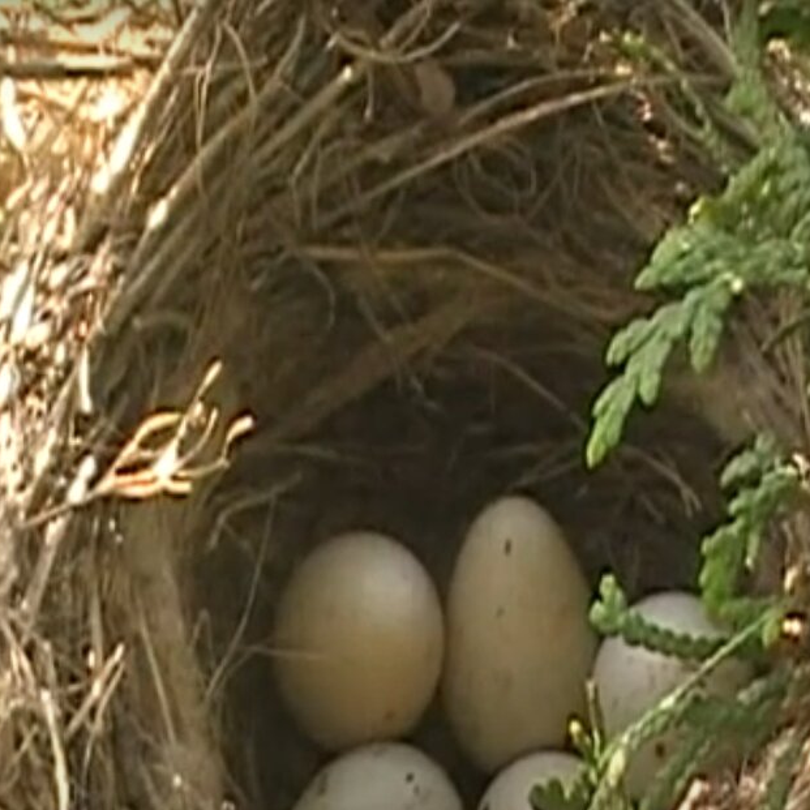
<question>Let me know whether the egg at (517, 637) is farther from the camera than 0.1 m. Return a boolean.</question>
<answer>true</answer>
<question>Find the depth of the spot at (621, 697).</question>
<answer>About 25.4 cm.</answer>
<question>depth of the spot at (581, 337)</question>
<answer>Maybe 26.7 cm.</answer>
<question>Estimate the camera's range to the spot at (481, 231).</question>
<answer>Approximately 26.3 cm.</answer>
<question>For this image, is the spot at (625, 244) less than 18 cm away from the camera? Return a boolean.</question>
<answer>false</answer>
